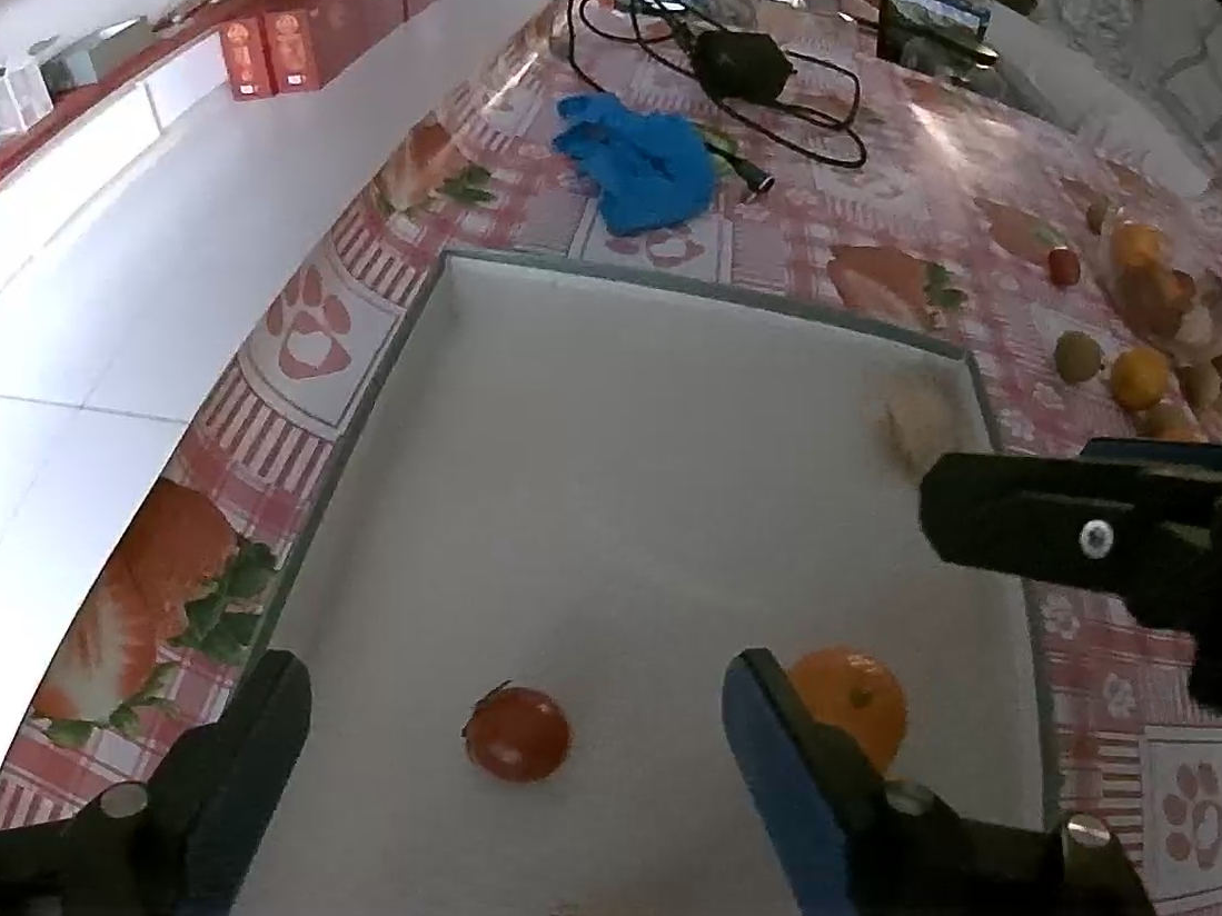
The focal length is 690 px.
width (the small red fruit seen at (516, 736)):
2.5 centimetres
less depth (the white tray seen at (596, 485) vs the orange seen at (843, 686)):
the orange
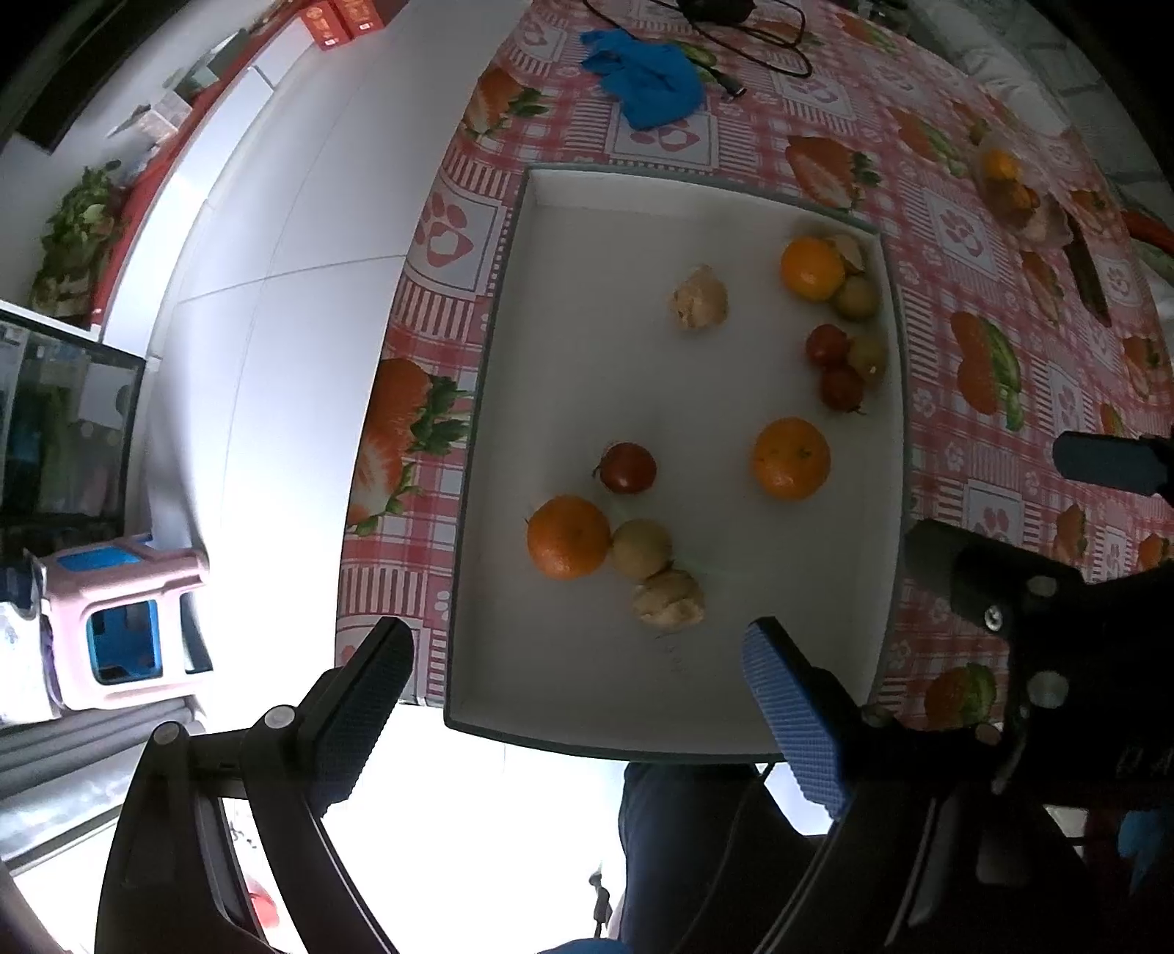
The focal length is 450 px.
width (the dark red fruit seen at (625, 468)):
2.5 centimetres
